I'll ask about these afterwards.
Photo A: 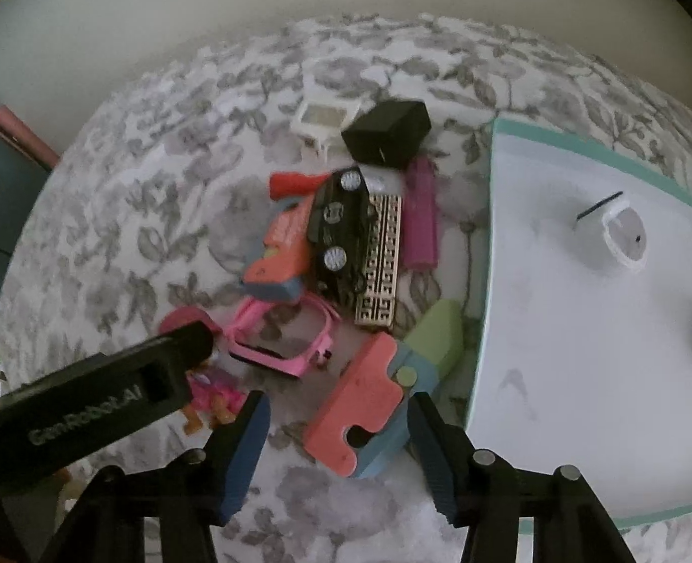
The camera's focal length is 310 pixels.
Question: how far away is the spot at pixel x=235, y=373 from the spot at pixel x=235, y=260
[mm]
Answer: 78 millimetres

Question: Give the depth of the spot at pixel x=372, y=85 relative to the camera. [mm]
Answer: 244 millimetres

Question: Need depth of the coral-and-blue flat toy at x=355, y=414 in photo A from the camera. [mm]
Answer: 135 millimetres

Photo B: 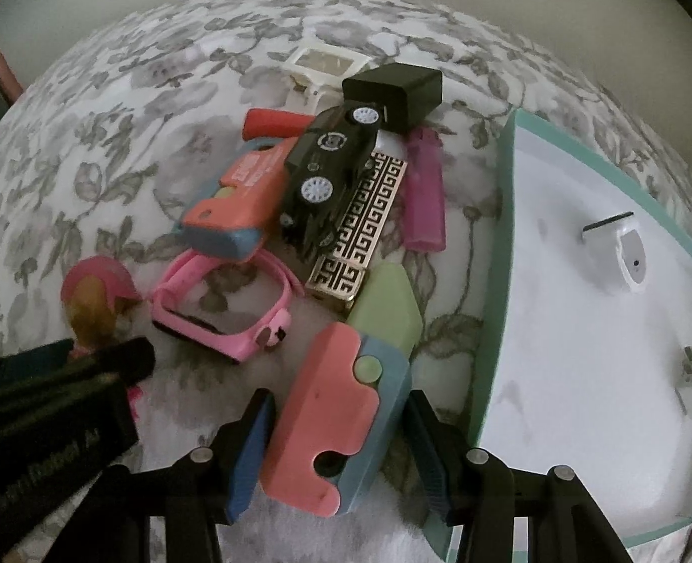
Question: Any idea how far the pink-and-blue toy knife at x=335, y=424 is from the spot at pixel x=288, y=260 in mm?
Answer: 70 millimetres

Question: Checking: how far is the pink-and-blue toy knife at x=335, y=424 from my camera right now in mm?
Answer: 95 millimetres

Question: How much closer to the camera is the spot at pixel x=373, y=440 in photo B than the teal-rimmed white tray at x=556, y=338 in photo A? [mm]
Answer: 46 millimetres

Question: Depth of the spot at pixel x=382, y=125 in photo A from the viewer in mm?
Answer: 179 millimetres

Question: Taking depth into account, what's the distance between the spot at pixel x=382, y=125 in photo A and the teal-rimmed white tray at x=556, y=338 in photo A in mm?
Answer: 163 millimetres

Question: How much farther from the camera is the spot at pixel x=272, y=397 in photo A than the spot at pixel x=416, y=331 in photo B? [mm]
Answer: 44 millimetres

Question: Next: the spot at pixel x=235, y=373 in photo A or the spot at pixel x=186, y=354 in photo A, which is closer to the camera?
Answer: The spot at pixel x=186, y=354 in photo A

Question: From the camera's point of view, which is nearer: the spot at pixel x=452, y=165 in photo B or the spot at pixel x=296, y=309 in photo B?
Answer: The spot at pixel x=296, y=309 in photo B

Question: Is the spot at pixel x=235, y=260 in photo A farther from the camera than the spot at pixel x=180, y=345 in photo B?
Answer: Yes

